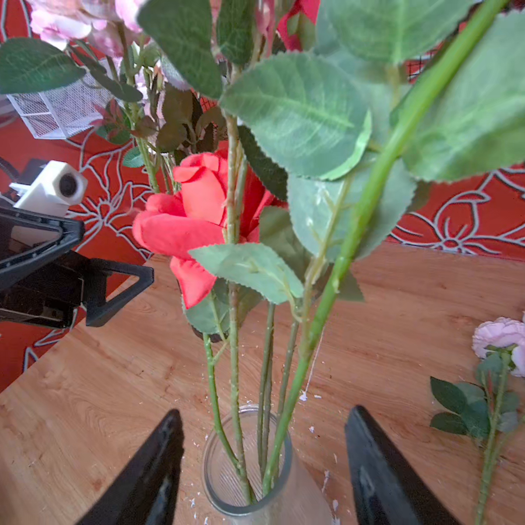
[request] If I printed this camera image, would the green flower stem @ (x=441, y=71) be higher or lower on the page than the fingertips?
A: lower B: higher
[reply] B
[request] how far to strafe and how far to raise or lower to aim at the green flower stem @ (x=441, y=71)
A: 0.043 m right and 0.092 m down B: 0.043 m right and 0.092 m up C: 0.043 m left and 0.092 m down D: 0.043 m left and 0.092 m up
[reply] B
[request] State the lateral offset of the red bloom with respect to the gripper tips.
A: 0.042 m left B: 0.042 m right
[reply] A
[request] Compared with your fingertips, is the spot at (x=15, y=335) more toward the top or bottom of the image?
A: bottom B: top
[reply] B
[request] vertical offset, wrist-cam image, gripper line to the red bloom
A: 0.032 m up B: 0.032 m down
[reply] A
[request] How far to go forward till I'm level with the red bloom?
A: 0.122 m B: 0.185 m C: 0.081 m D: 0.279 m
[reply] C
